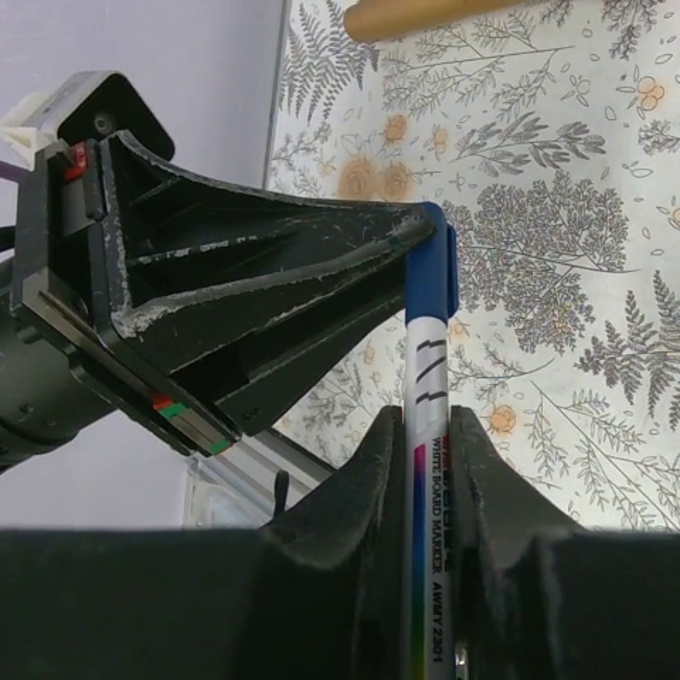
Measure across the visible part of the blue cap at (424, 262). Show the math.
Physical size ≈ 1.4 cm
Edge pixels: (407, 262), (455, 262)
Size in the image = 455 - 407 = 48 px
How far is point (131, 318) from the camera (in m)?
0.143
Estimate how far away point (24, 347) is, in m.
0.167
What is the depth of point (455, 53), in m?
0.402
